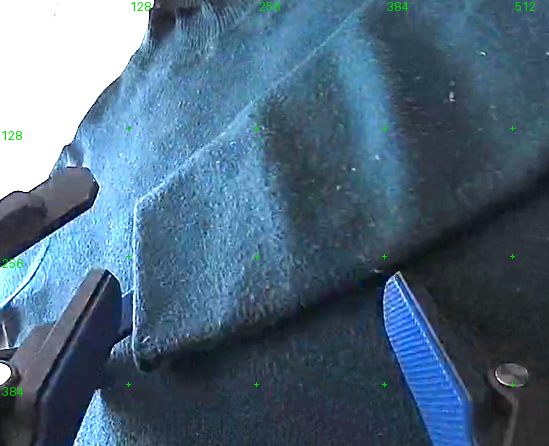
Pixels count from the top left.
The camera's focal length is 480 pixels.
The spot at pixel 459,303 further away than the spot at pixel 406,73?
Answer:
no
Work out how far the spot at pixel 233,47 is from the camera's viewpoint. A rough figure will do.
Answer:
about 26cm
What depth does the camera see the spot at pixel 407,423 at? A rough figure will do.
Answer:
about 12cm
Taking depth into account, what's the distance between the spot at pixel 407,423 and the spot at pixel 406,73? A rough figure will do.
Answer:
about 11cm
